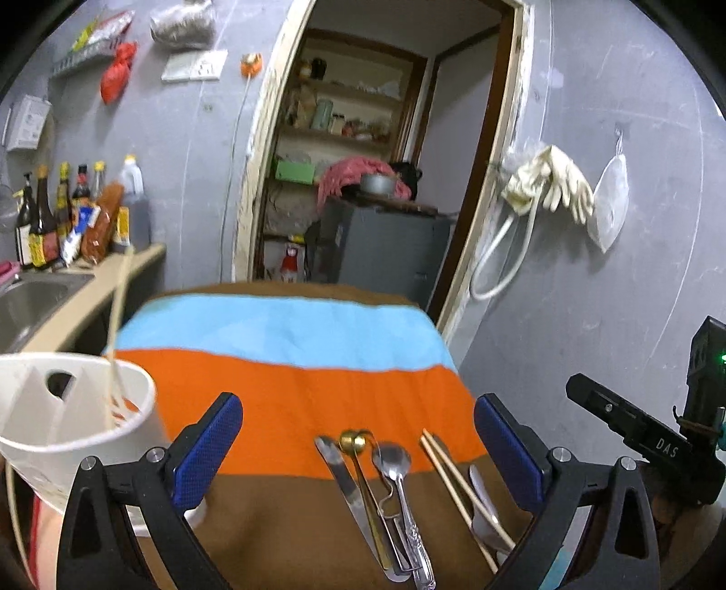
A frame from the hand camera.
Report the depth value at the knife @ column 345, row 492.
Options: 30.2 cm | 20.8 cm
20.8 cm
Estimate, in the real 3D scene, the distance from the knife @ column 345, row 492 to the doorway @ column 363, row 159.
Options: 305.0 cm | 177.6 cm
177.6 cm
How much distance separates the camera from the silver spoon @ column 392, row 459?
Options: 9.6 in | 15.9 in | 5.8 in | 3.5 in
9.6 in
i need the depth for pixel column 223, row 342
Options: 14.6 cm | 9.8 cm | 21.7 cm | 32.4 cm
32.4 cm
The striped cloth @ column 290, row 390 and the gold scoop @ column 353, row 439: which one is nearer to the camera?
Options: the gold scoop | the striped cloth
the gold scoop
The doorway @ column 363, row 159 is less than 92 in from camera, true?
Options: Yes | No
Yes
